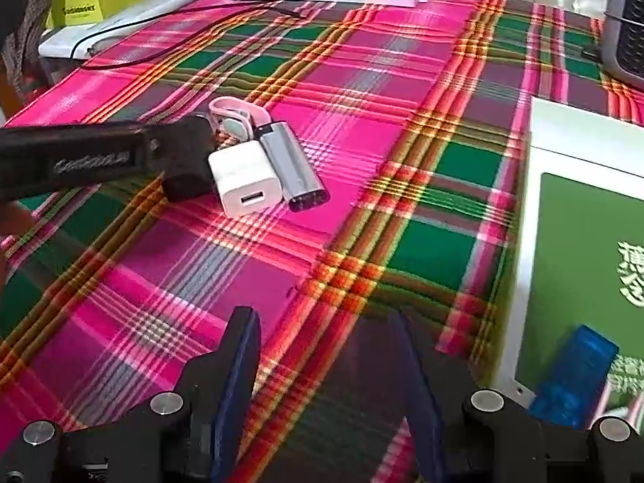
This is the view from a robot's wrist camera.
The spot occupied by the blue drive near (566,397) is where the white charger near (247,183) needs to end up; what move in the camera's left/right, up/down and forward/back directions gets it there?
12.9 centimetres to the right / 8.3 centimetres down / 9.6 centimetres back
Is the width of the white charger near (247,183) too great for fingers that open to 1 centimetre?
yes
